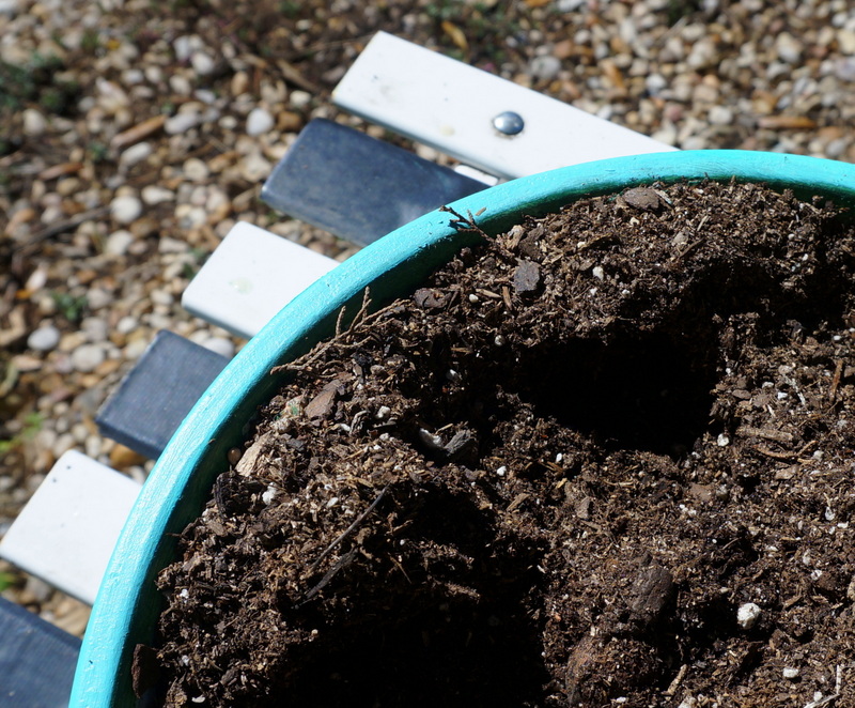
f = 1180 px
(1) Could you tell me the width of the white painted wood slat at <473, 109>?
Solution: Something like 4.2 centimeters.
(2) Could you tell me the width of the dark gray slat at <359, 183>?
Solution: Something like 5.0 centimeters.
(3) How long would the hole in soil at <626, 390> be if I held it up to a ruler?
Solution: Around 7.6 centimeters, longest side.
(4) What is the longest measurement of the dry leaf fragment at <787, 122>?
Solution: I'd put the dry leaf fragment at <787, 122> at 3.7 centimeters.
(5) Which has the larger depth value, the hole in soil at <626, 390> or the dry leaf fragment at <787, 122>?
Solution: My answer is the dry leaf fragment.
